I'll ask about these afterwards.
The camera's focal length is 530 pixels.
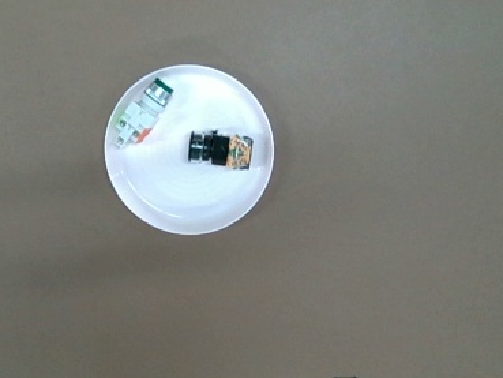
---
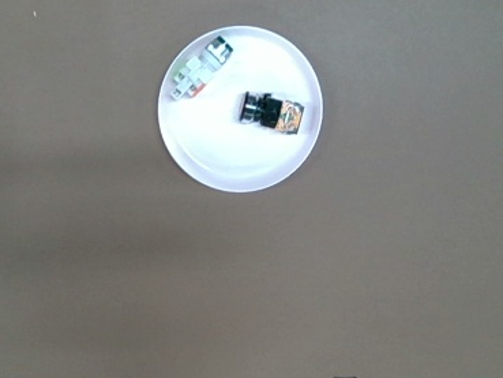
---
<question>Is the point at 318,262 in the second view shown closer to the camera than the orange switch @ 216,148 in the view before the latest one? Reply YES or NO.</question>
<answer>NO</answer>
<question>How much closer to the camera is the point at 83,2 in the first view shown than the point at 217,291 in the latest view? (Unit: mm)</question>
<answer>93 millimetres</answer>
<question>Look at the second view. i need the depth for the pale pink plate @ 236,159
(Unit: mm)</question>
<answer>619 millimetres</answer>
